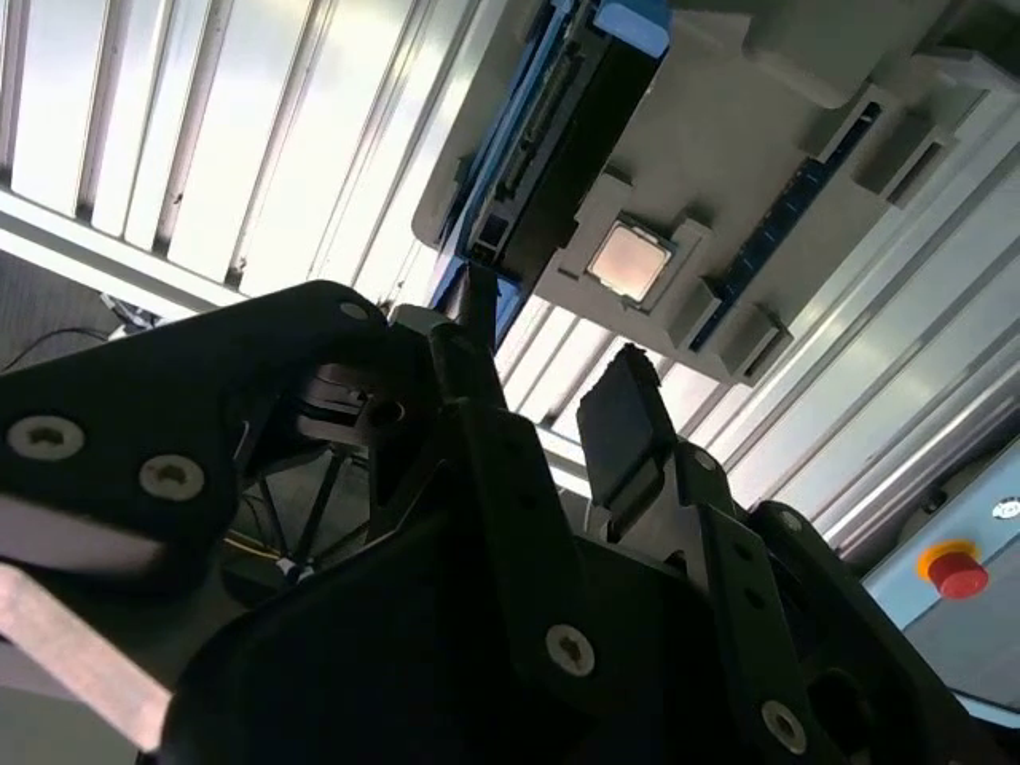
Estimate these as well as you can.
the red stop button @ <958, 574> span across: 2.7 centimetres
the red stop button @ <958, 574> distance to camera: 37.8 centimetres
